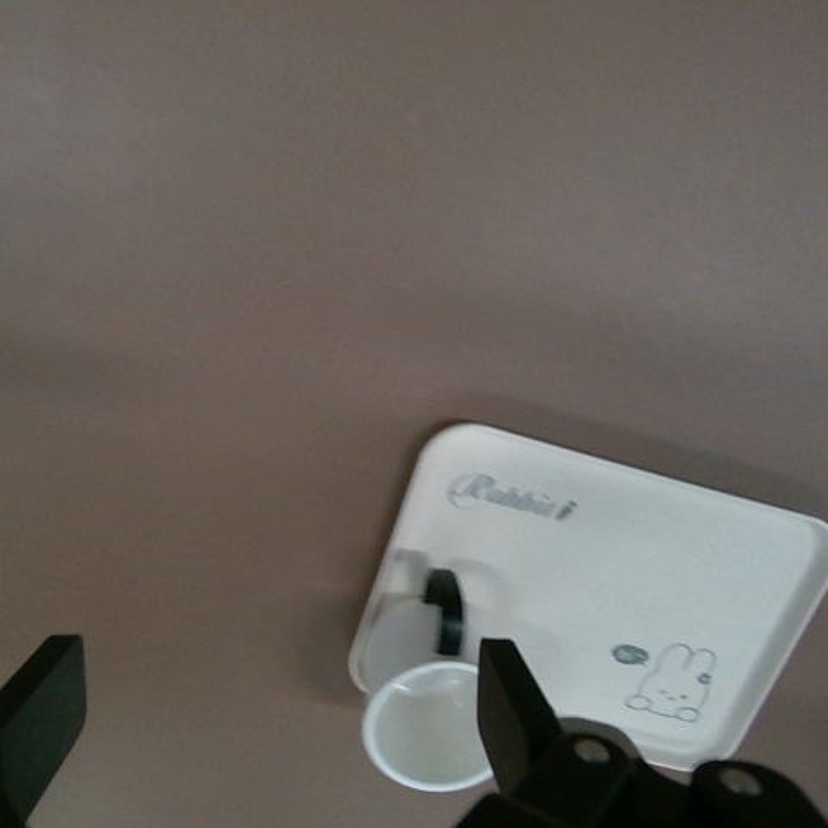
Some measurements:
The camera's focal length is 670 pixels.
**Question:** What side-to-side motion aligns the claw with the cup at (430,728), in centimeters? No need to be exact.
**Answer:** 8 cm to the right

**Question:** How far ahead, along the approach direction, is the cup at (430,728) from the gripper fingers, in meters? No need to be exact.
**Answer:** 0.28 m

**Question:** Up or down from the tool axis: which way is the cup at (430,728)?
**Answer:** down

